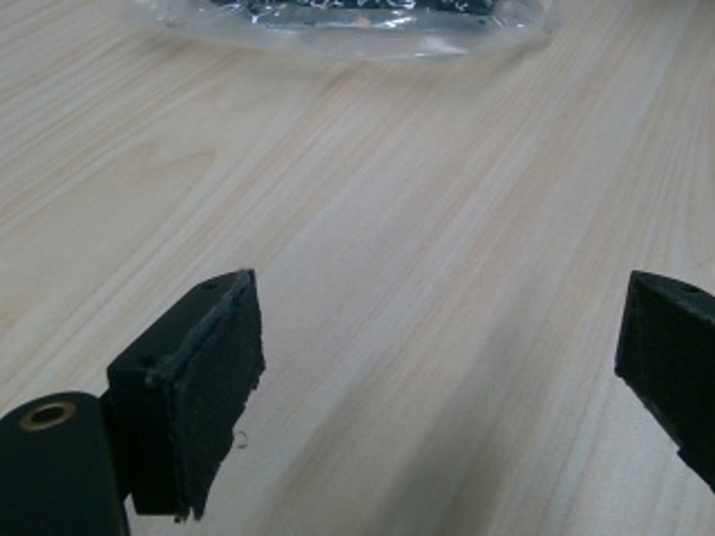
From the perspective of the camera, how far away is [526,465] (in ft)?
0.41

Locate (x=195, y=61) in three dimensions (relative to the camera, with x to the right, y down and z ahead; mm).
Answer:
(-68, -87, 210)

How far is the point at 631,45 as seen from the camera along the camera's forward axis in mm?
216

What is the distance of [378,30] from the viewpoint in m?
0.22

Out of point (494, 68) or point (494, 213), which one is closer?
point (494, 213)

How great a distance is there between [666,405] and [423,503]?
0.07 meters

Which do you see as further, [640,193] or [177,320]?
[640,193]

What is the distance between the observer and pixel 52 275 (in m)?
0.16

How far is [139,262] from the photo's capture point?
0.527 ft

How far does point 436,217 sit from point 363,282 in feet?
0.12

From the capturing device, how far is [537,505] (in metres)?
0.12

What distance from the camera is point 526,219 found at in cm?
16.7

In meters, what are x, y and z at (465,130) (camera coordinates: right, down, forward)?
(0.043, -0.054, 0.189)

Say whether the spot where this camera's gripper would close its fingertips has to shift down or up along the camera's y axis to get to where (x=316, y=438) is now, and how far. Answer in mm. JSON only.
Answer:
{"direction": "down", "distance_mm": 38}

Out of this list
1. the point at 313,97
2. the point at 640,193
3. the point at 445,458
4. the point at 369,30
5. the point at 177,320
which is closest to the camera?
the point at 177,320

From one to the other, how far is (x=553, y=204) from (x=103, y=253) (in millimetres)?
153

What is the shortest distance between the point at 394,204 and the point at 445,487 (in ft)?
0.30

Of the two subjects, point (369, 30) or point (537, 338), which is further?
point (369, 30)

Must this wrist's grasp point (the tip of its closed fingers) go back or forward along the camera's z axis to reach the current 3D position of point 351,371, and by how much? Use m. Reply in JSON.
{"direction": "forward", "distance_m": 0.029}

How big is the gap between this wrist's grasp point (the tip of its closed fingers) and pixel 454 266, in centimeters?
4.8

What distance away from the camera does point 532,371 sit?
0.458 ft

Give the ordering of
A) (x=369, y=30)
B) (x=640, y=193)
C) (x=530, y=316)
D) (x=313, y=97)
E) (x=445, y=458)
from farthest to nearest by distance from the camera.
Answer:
(x=369, y=30), (x=313, y=97), (x=640, y=193), (x=530, y=316), (x=445, y=458)

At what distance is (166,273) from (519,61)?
0.559 feet

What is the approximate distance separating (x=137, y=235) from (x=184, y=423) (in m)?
0.11

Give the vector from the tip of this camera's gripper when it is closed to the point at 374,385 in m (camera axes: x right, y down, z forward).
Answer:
(-0.014, 0.026, 0.027)

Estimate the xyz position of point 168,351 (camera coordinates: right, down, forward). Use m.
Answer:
(-0.026, 0.012, 0.069)

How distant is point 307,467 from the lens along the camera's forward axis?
5.05 inches
